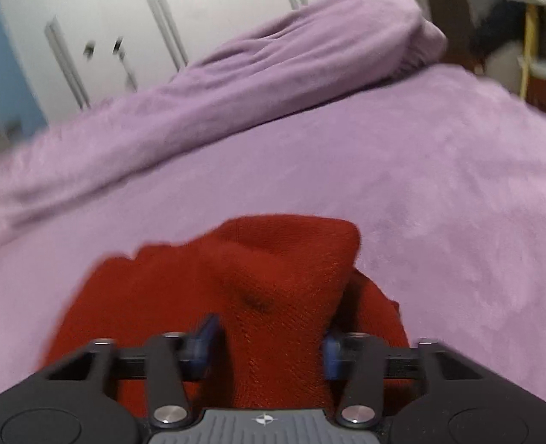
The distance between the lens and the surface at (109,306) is 6.7 in.
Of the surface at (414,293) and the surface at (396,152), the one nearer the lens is the surface at (414,293).
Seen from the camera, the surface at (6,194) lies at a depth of 27.3 in.
